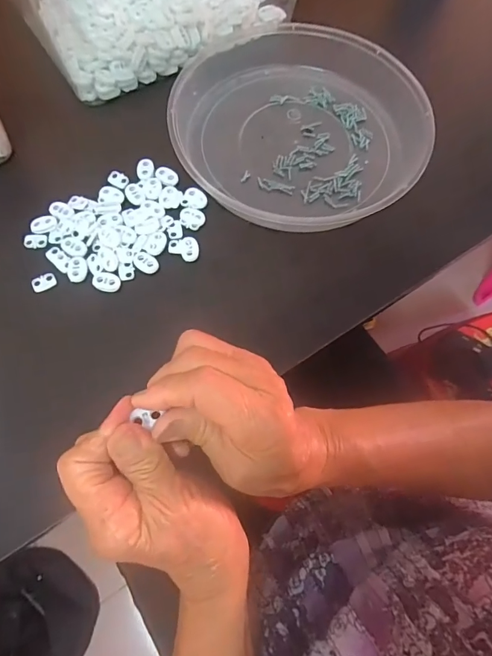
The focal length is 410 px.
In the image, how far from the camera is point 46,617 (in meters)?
0.835

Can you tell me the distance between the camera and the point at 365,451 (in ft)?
0.852

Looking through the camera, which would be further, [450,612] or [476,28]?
[476,28]

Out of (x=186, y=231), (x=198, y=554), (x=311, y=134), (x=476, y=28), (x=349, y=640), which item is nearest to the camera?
(x=198, y=554)

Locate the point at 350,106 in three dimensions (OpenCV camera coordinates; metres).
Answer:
(0.108, -0.228, 0.426)

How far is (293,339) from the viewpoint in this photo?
34.2 centimetres

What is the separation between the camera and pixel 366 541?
0.961ft

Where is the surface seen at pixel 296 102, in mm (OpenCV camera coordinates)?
(52, -233, 426)

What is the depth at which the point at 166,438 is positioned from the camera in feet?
0.716

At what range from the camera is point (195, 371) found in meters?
0.211

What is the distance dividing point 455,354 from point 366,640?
48.2 centimetres

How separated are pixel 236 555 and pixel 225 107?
39.8cm

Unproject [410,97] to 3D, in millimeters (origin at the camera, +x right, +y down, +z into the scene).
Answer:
(158, -222, 399)

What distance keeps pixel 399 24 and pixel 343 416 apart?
61.4 cm

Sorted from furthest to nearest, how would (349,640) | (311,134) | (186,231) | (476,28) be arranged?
1. (476,28)
2. (311,134)
3. (186,231)
4. (349,640)

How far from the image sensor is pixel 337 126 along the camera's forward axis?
1.365 feet

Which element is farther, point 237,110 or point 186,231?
point 237,110

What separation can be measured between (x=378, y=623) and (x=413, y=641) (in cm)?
2.4

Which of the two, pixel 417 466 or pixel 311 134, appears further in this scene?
pixel 311 134

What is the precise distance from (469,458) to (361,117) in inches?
13.26

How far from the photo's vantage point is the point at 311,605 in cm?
28.9

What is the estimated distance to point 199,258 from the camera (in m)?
0.357

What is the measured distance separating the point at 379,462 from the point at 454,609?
81mm
